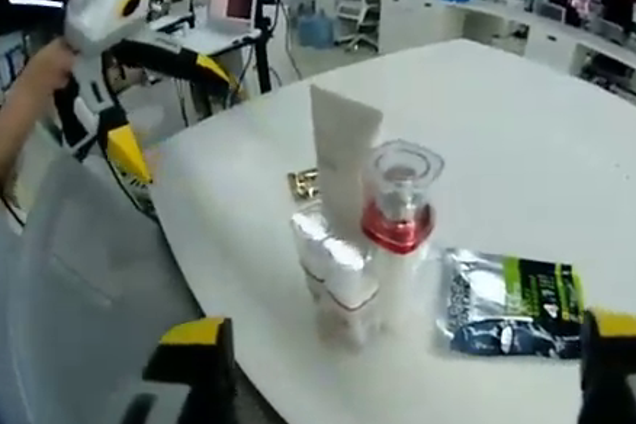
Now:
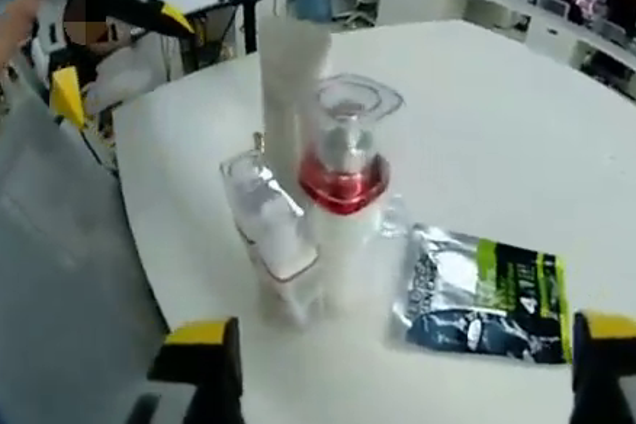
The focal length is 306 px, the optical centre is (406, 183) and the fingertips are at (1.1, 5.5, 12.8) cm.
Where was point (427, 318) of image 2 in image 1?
[466, 330]
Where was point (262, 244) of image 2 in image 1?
[331, 282]
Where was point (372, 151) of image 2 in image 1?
[422, 203]
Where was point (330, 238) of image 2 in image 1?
[389, 273]
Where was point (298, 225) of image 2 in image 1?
[364, 265]
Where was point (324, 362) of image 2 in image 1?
[382, 373]
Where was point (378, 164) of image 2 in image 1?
[427, 212]
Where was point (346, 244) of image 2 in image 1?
[402, 276]
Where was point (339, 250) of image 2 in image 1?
[396, 281]
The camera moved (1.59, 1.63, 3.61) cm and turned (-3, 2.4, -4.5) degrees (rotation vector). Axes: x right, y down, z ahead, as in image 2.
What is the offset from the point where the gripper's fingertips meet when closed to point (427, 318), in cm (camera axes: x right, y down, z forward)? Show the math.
Match in image 1: (466, 330)
Lens distortion: too large to triangulate
Estimated depth ≈ 21.4 cm
Right of the camera ≈ 1.6 cm
Down from the camera ≈ 10.2 cm
From the fingertips = (right, down, depth) - fingertips = (1.6, 10.2, 21.4) - (1.1, 5.5, 12.8) = (0.5, 4.7, 8.6) cm
Between the fingers? no
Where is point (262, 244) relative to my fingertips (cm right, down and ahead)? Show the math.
Match in image 1: (331, 282)
Lens distortion: too large to triangulate
Estimated depth ≈ 13.5 cm
Right of the camera ≈ -7.1 cm
Down from the camera ≈ 3.0 cm
From the fingertips = (right, down, depth) - fingertips = (-7.1, 3.0, 13.5) - (1.1, 5.5, 12.8) = (-8.2, -2.5, 0.7) cm
Between the fingers? no
